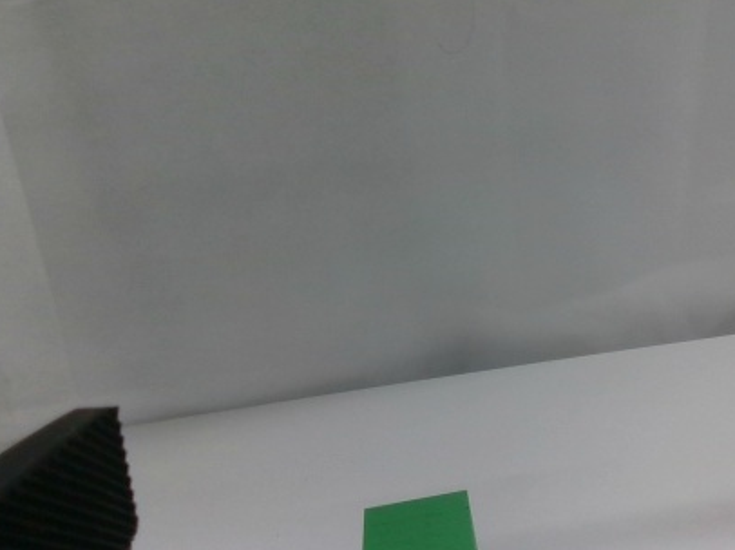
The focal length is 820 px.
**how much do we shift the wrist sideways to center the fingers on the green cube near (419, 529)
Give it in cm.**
left 1.5 cm

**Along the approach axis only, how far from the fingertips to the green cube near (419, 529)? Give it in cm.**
21.0 cm

